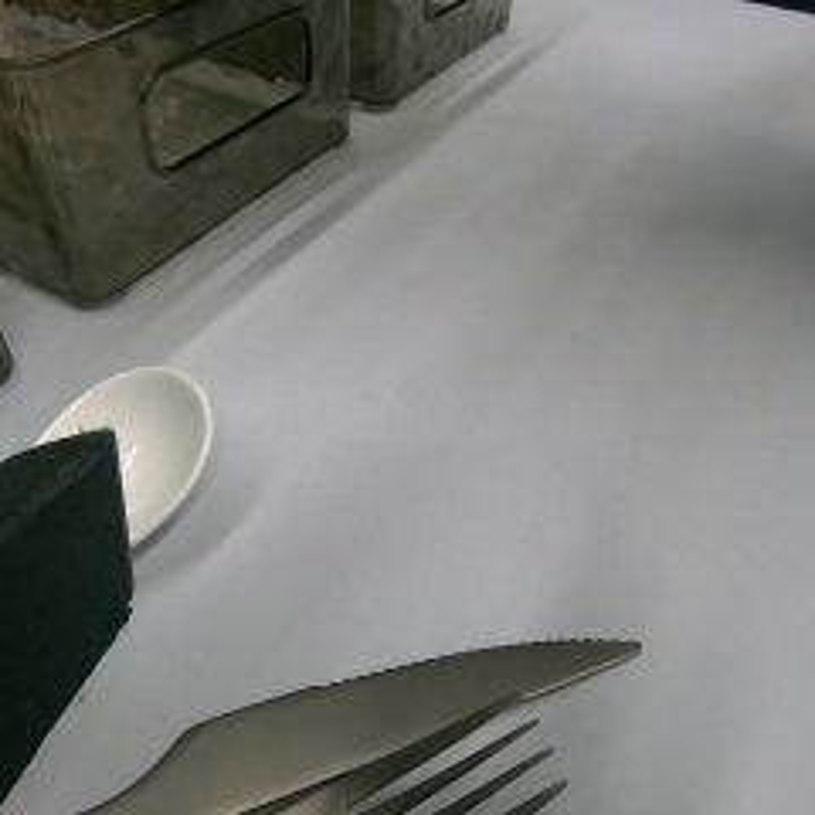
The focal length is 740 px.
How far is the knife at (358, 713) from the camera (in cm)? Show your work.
Actual size ≈ 1.6 cm
Edge pixels: (348, 681), (374, 758)
Apparent size = √((374 - 348)² + (758 - 681)²) = 81 px
Depth = focal length · actual size / apparent size = 740 · 1.6 / 81 = 14.6 cm
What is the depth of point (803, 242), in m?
0.291
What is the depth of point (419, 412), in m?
0.213
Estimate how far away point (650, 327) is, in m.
0.248
